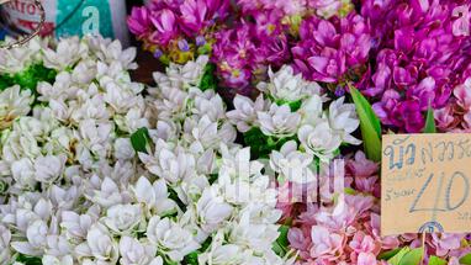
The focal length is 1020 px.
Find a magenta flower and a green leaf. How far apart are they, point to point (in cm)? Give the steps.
Magenta flower: at (332, 48), depth: about 143.7 cm
Green leaf: at (368, 125), depth: about 141.0 cm
Offset in the image plane: about 12.0 cm
Depth offset = 143.7 - 141.0 = 2.7 cm
Total distance = sqrt(offset in the image plane^2 + depth offset^2) = sqrt(12.0^2 + 2.7^2) = 12.3 cm
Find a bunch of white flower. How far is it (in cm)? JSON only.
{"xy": [294, 125], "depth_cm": 136.6}
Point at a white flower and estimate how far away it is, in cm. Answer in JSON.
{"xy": [287, 85], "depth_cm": 140.0}
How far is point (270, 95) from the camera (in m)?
1.42
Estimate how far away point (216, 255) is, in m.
1.22
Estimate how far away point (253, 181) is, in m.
1.30
